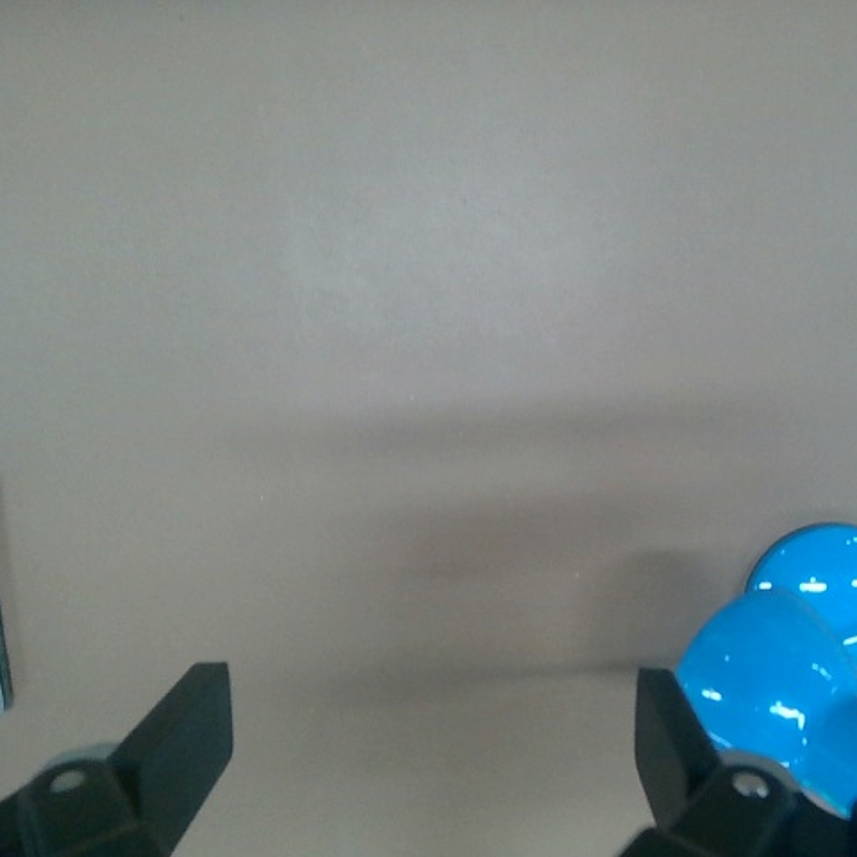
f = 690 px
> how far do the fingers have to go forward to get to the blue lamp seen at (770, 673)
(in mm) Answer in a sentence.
Looking down the gripper's axis, the fingertips are behind the blue lamp seen at (770, 673) by 176 mm.
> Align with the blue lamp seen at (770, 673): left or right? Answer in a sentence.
To line up with the blue lamp seen at (770, 673), the gripper must shift right.
